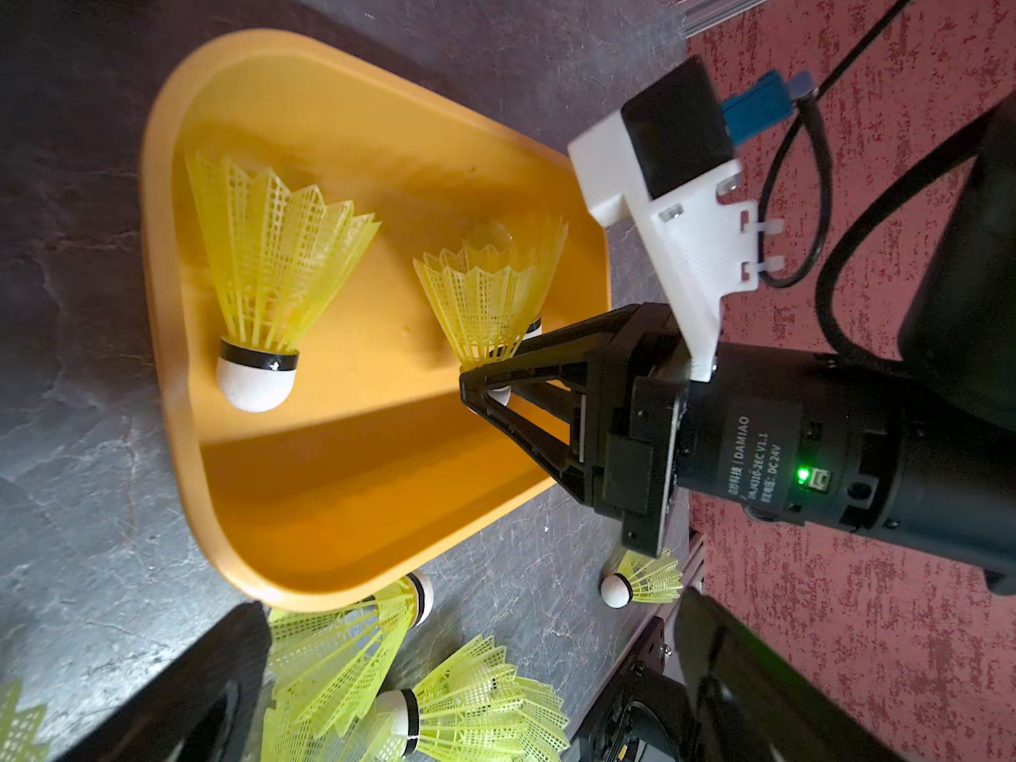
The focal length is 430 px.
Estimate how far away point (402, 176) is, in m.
0.210
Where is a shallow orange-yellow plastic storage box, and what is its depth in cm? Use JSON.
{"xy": [333, 487], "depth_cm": 20.1}
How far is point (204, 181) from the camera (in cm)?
13.2
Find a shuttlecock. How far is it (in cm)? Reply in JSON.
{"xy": [646, 580], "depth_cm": 42.5}
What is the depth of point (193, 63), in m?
0.103
